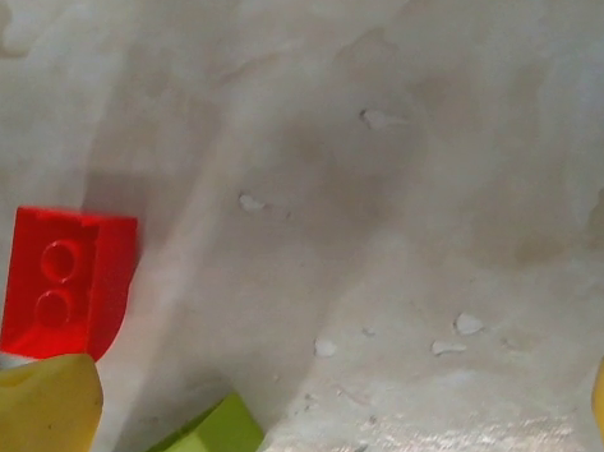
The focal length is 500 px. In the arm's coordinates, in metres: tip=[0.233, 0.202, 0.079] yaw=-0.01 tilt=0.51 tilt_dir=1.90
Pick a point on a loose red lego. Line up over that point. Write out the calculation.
Loose red lego: pixel (65, 282)
Spot straight below the gripper: (386, 304)
Offset right in the image: about -0.101 m
Offset up in the image: about 0.008 m
Image right, in the arm's axes = (cos(yaw), sin(yaw)) = (cos(-0.01), sin(-0.01)) = (1.000, -0.010)
Image up, in the arm's axes = (-sin(yaw), cos(yaw)) = (0.010, 1.000)
Move = offset right * image right + offset up * image up = -0.101 * (1.000, -0.010) + 0.008 * (0.010, 1.000) = (-0.101, 0.009) m
New position = tip + move = (0.233, 0.202) + (-0.101, 0.009) = (0.132, 0.211) m
Distance to move = sqrt((-0.101)^2 + 0.009^2) = 0.101 m
Already lined up (within 0.02 m)? 0.101 >= 0.02, so no
